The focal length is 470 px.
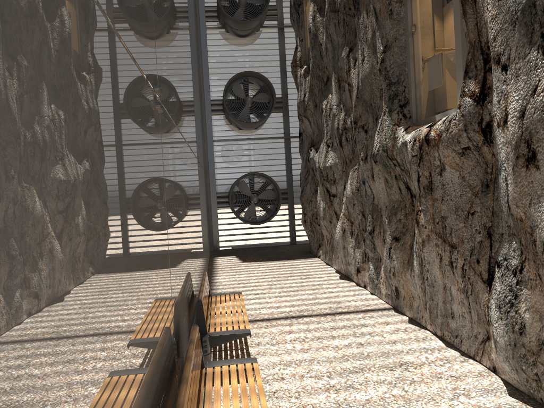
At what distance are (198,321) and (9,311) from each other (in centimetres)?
405

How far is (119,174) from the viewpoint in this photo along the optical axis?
5.96ft

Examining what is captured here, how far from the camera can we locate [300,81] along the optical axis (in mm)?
12823

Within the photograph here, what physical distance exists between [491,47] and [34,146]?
160 inches

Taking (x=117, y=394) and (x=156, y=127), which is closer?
(x=117, y=394)

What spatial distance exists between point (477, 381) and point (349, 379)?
3.77ft

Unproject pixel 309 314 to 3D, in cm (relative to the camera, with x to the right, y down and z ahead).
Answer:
(55, 162, 691)

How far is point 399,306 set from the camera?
6.80 m

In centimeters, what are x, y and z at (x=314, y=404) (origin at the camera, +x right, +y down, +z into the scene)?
(36, 172, 405)

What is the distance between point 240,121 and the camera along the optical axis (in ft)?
46.5

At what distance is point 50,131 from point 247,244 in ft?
48.1

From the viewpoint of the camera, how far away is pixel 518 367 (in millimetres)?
3881

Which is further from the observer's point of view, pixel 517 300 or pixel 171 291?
pixel 517 300

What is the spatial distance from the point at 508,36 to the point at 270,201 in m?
11.1

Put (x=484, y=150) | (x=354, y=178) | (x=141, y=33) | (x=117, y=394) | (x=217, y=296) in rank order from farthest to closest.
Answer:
(x=354, y=178)
(x=217, y=296)
(x=484, y=150)
(x=141, y=33)
(x=117, y=394)

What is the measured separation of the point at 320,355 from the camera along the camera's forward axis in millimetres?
5203

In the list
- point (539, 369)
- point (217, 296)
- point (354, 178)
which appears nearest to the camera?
point (539, 369)

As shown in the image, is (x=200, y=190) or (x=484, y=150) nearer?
(x=484, y=150)

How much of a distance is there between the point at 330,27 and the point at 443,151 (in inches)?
210

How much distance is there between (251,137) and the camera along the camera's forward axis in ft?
51.5

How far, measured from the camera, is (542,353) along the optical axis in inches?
145

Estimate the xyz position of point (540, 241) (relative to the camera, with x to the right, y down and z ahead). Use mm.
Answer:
(1986, 277, 3484)

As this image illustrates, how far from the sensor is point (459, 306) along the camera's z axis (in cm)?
513
